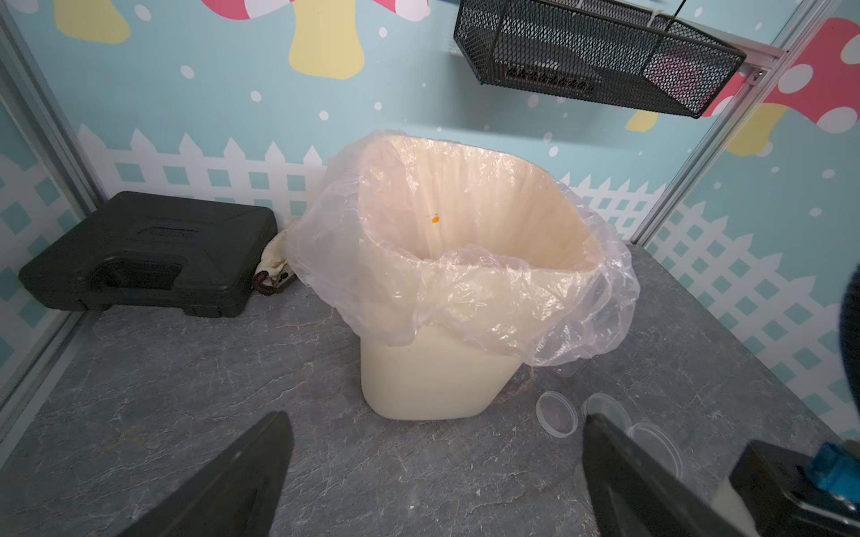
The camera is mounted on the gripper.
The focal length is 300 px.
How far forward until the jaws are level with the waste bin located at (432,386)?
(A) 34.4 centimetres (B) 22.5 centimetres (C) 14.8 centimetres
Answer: C
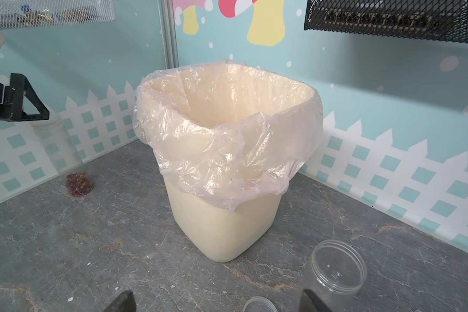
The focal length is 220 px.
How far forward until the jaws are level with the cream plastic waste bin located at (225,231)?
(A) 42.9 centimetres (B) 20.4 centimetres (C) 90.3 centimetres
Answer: B
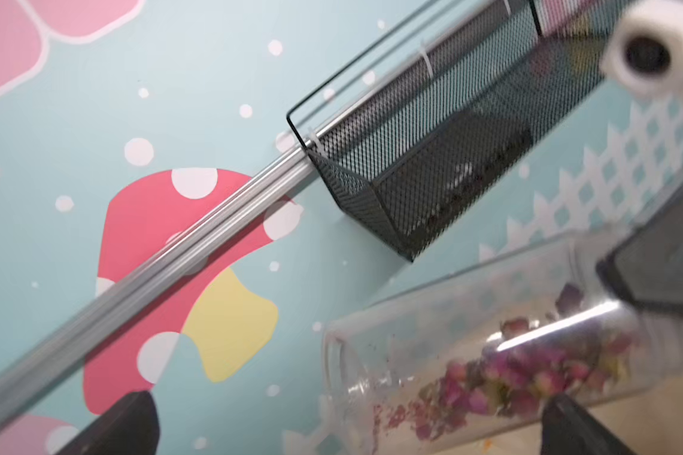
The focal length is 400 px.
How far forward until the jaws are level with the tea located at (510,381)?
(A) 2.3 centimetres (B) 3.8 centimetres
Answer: B
